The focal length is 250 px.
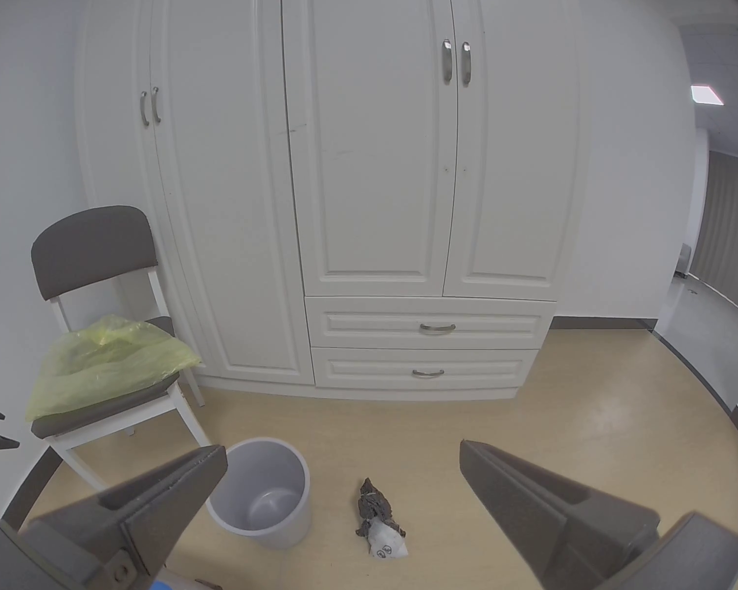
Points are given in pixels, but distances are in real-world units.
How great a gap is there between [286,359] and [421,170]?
710mm

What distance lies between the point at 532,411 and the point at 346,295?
0.863 m

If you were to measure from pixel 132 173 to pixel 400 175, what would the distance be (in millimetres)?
786

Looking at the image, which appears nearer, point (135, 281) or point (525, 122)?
point (525, 122)

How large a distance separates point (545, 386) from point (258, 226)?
128.4cm

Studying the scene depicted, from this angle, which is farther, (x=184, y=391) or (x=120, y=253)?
(x=184, y=391)

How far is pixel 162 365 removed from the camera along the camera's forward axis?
0.402 m

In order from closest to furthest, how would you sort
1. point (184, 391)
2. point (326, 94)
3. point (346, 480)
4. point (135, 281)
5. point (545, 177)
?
point (326, 94) → point (545, 177) → point (346, 480) → point (135, 281) → point (184, 391)

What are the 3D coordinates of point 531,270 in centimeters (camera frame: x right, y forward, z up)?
(47.5, 68.4, 7.8)

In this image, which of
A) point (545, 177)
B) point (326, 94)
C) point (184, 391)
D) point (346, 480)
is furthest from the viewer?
point (184, 391)

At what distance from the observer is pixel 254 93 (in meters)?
0.489

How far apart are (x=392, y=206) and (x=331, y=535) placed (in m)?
0.855

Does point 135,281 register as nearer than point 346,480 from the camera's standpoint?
No

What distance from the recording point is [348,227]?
0.642 m

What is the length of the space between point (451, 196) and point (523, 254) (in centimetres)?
26.8

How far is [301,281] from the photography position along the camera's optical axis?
2.315 ft

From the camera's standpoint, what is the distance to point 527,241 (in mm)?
650

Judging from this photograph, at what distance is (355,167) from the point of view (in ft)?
1.899

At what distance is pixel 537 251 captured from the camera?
0.659 metres

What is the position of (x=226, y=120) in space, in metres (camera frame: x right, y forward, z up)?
(-0.341, 0.511, 0.451)

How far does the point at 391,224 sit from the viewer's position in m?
0.640

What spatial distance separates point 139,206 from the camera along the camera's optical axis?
583mm

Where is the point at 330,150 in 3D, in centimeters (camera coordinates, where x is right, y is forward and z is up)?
(-8.4, 56.0, 34.4)
